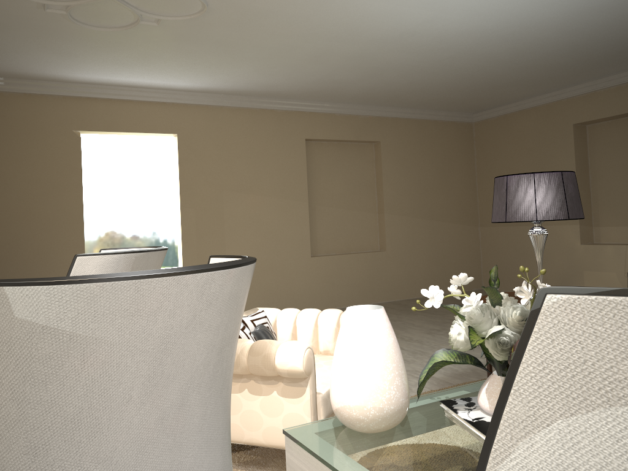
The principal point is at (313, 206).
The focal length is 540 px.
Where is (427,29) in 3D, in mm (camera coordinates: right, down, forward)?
(839, -1304, 4008)

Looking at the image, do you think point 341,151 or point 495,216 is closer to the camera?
point 495,216

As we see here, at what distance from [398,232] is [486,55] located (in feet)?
8.45

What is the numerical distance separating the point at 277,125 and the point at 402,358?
14.8 ft

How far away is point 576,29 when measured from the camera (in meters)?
4.16

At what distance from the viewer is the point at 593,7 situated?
12.2ft

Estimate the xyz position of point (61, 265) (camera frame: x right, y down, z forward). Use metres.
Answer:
(-2.27, 0.53, 4.88)

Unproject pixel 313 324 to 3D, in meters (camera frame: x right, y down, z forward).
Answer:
(0.00, 0.58, 2.65)

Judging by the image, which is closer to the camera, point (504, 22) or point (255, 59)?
point (504, 22)

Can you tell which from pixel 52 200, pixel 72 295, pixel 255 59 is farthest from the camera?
pixel 52 200

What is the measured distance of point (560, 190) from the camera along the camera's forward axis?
2.78m

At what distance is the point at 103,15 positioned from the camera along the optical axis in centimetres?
347

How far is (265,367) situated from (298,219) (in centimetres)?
409

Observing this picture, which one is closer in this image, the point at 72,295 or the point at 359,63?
the point at 72,295

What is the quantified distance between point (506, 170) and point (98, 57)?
194 inches

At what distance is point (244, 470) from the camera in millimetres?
2157

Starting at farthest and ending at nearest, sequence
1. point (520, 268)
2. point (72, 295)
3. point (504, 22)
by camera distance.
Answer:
point (504, 22) > point (520, 268) > point (72, 295)

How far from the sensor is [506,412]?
310 millimetres

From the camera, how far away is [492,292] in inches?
65.1

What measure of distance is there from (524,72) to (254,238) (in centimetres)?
320

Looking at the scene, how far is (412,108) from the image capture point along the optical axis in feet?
22.4

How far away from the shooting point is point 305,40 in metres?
4.12

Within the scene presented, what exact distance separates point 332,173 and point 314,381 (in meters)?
4.56
